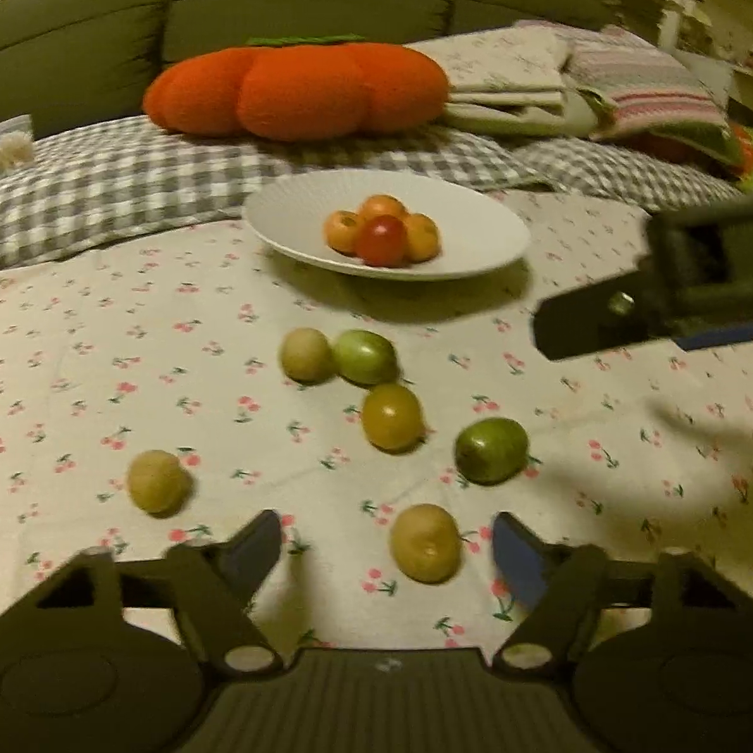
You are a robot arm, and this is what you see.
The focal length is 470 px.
Operator: If you crop this photo a little at a time from the bottom edge, which of the tan round fruit @ x=423, y=533 or the red tomato @ x=381, y=245 gets cut off first?
Robot: the tan round fruit
Operator: With pixel rows counted downward from the top edge, which has the larger row number, the red tomato @ x=381, y=245 or the tan round fruit @ x=423, y=533?
Robot: the tan round fruit
